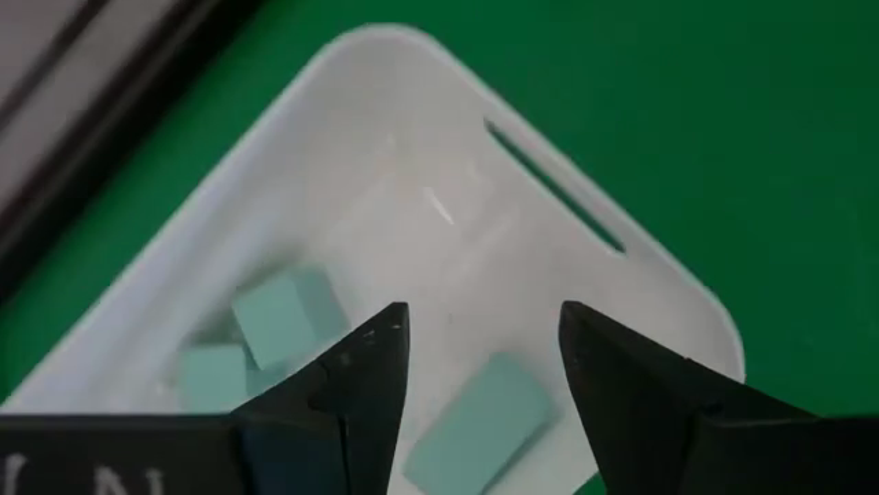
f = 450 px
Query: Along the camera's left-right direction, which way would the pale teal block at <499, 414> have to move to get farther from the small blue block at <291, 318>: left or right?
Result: Right
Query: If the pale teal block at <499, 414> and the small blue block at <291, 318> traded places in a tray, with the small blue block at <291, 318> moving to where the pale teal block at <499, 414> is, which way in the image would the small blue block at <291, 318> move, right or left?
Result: Right
